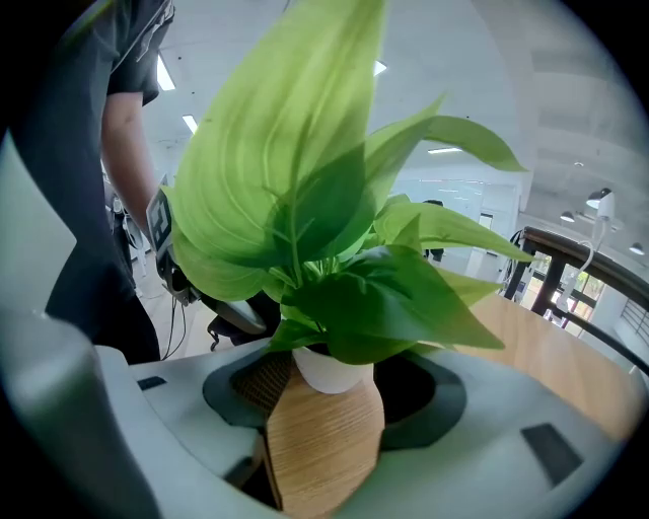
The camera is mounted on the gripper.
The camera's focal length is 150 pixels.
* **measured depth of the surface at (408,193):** 186 in
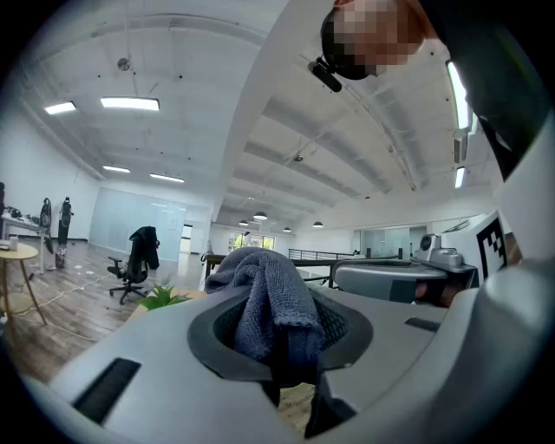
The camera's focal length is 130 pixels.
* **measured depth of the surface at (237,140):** 46 in
